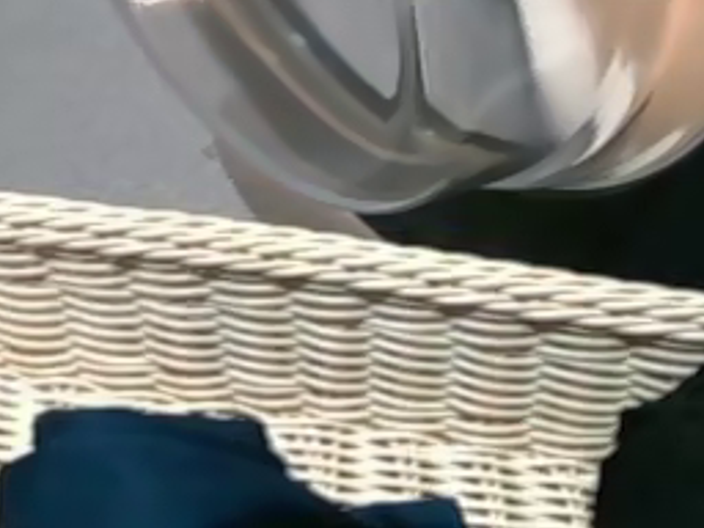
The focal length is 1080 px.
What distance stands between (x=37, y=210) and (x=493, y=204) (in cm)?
18.2

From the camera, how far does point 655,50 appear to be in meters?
0.30

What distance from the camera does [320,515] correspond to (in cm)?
28.9

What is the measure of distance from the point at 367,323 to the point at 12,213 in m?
0.11

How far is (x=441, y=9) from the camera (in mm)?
313

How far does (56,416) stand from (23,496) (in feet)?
0.08

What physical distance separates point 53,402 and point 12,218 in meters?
0.06

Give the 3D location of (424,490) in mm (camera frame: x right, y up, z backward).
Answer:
(20, -65, -328)

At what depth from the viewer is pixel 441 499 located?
322mm

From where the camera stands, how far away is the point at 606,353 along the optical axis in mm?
317

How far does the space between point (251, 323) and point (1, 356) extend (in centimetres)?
7.9

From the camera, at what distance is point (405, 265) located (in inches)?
11.99

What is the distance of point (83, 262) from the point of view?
30.5 cm

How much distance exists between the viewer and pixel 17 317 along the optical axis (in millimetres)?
316

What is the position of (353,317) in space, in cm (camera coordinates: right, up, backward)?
(0.0, -1.5, -31.2)

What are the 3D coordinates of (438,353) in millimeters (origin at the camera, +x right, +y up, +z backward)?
(24, -25, -320)

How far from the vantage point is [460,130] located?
32.8 cm
